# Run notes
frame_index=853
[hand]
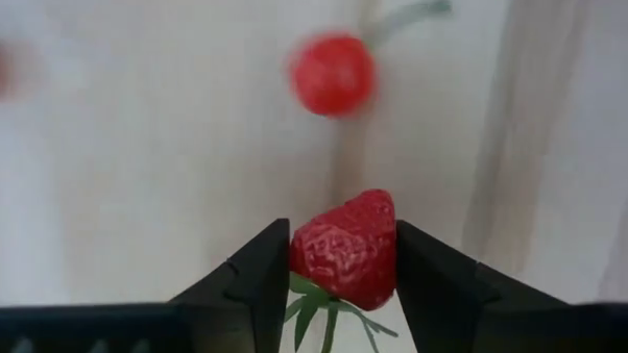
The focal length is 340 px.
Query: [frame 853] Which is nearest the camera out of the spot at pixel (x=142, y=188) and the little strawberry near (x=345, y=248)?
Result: the little strawberry near (x=345, y=248)
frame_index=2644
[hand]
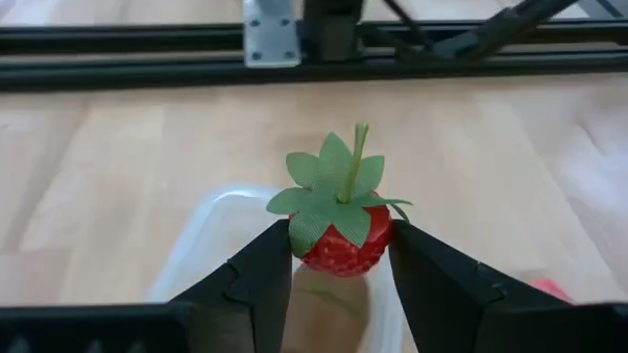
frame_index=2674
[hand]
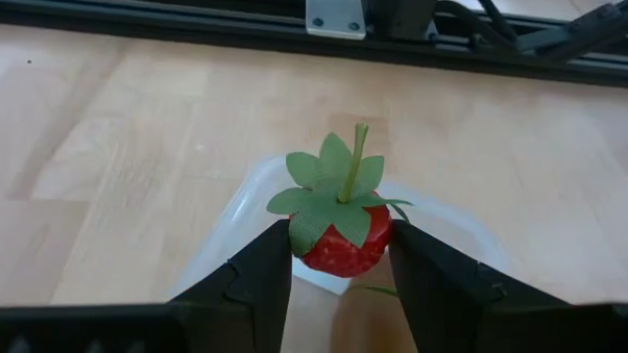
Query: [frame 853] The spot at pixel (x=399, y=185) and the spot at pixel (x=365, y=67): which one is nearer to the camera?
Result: the spot at pixel (x=365, y=67)
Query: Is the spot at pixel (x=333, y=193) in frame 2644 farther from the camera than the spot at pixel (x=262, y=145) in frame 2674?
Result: no
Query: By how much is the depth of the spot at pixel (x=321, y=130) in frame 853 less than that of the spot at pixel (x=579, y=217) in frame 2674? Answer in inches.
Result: 4.5 inches
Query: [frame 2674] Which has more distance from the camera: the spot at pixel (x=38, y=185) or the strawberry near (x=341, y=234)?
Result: the spot at pixel (x=38, y=185)
